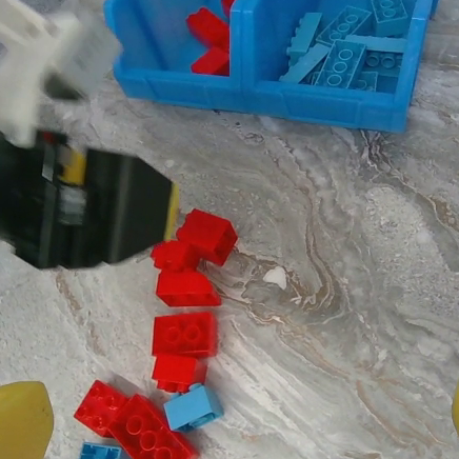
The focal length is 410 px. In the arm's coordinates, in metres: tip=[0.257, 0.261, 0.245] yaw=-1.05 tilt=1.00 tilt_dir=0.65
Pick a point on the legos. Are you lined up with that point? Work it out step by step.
Legos: at (185, 334)
Where the gripper would land if lowered vertically: (322, 456)
Gap right in the picture ~ -0.096 m
Gap up in the picture ~ 0.088 m
Picture right, in the arm's axes = (cos(yaw), sin(yaw)) = (cos(-1.05), sin(-1.05)) = (0.498, -0.867)
Picture up, in the arm's axes = (-sin(yaw), cos(yaw)) = (0.867, 0.498)
Move = gap right * picture right + gap up * picture up = -0.096 * (0.498, -0.867) + 0.088 * (0.867, 0.498) = (0.028, 0.127) m
New position = tip + move = (0.257, 0.261) + (0.028, 0.127) = (0.285, 0.388) m
Length of the move = sqrt(0.028**2 + 0.127**2) = 0.130 m
Lined up (within 0.02 m)? 0.130 >= 0.02, so no
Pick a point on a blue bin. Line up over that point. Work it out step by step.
Blue bin: at (257, 92)
Where the gripper would land if lowered vertically: (322, 456)
Gap right in the picture ~ -0.023 m
Gap up in the picture ~ 0.304 m
Picture right, in the arm's axes = (cos(yaw), sin(yaw)) = (cos(-1.05), sin(-1.05)) = (0.498, -0.867)
Picture up, in the arm's axes = (-sin(yaw), cos(yaw)) = (0.867, 0.498)
Move = gap right * picture right + gap up * picture up = -0.023 * (0.498, -0.867) + 0.304 * (0.867, 0.498) = (0.252, 0.171) m
New position = tip + move = (0.257, 0.261) + (0.252, 0.171) = (0.509, 0.432) m
Length of the move = sqrt(0.252**2 + 0.171**2) = 0.305 m
Lined up before moving (within 0.02 m)? 0.305 >= 0.02, so no
